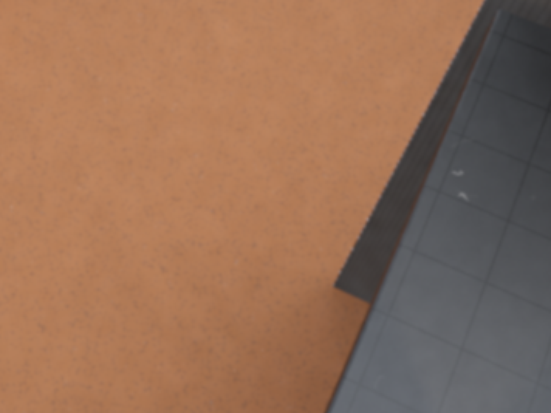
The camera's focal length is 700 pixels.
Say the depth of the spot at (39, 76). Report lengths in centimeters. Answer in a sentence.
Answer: The spot at (39, 76) lies at roughly 164.1 cm from the camera.
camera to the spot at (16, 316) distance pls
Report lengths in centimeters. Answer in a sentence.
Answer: Relative to the camera, the spot at (16, 316) sits at a depth of 137.6 cm.
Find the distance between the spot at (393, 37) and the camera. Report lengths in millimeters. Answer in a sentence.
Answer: The spot at (393, 37) has a depth from the camera of 1798 mm.
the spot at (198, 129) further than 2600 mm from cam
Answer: No.
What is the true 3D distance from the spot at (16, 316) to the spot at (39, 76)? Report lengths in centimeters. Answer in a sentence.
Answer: The distance separating the spot at (16, 316) and the spot at (39, 76) is roughly 58.9 cm.
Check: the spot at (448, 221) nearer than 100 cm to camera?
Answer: Yes.
